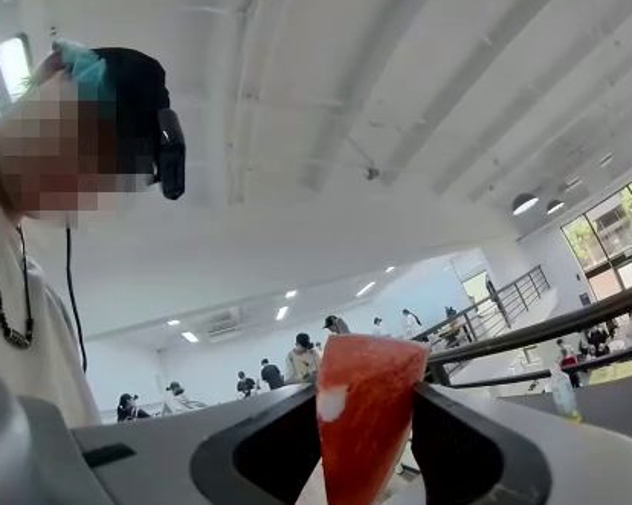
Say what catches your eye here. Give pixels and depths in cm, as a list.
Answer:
- red flesh (364,409): 8.3 cm

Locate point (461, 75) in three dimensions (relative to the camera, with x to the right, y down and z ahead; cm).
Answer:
(184.4, -253.8, 236.7)

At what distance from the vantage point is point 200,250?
271.7 centimetres

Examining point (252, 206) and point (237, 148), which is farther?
point (252, 206)

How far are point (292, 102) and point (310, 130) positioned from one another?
18.13 inches

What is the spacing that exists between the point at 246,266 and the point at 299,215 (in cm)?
105.9

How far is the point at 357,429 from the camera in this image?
81 millimetres

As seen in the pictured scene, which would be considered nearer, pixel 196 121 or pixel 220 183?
pixel 196 121

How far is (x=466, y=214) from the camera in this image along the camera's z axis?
4823 mm

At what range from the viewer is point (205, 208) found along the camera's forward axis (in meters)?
2.972

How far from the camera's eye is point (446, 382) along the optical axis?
116.6cm

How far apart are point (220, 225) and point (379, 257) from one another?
7.546 ft

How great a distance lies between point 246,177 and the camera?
109.52 inches

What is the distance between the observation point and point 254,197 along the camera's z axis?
3.251 m

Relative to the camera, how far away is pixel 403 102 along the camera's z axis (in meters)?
2.715

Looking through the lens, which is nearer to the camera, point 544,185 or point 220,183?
point 220,183

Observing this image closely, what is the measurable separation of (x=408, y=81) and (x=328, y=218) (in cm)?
217.8

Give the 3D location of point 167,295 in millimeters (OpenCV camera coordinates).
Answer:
(-1636, 428, 2380)
